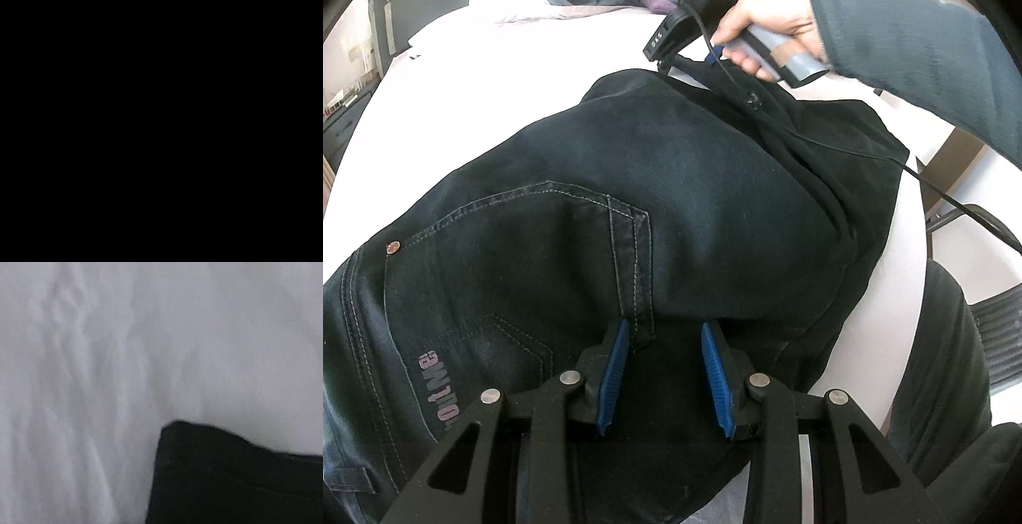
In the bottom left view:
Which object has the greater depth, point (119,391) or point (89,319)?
Point (89,319)
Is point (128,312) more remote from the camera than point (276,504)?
Yes
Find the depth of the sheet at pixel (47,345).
181 mm
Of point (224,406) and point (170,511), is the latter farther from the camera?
No
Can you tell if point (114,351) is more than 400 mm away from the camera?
No
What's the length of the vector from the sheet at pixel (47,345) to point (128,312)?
61 mm
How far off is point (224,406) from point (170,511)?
73 mm
